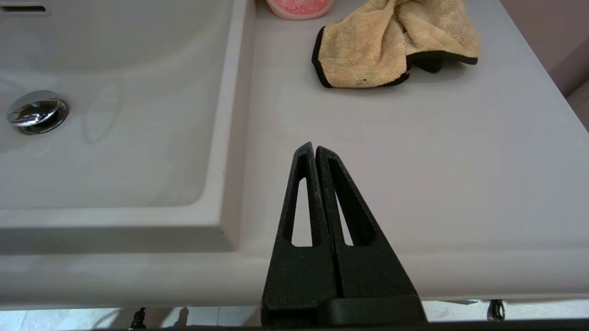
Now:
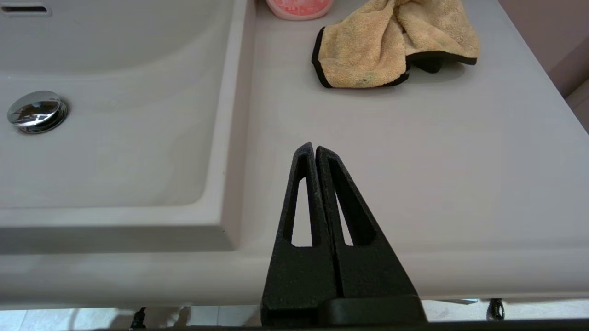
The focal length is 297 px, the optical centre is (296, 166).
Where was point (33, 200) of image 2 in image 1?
[32, 200]
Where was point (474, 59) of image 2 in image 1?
[475, 59]
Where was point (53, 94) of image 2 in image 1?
[52, 93]
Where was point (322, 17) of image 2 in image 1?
[322, 17]
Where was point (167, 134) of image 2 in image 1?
[167, 133]
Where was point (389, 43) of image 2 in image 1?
[389, 42]
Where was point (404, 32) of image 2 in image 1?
[404, 31]
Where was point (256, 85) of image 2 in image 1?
[255, 85]
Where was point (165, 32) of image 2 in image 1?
[165, 32]
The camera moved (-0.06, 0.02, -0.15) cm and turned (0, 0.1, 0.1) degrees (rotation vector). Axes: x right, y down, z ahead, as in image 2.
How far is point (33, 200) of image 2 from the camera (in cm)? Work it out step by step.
Match in image 1: (32, 200)
Lens distortion: small
With the camera's turn undone = (32, 200) rotated by (0, -0.1, -0.1) degrees = (31, 201)
Parallax in x = 31 - 33 = -2 px, too small to triangulate
Depth ~ 31.9 cm
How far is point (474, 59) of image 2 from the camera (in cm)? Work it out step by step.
Match in image 1: (475, 59)
Lens distortion: small
With the camera's turn undone = (475, 59) rotated by (0, -0.1, -0.1) degrees = (474, 59)
Parallax in x = 474 - 474 = 0 px, too small to triangulate
Depth ~ 32.4 cm
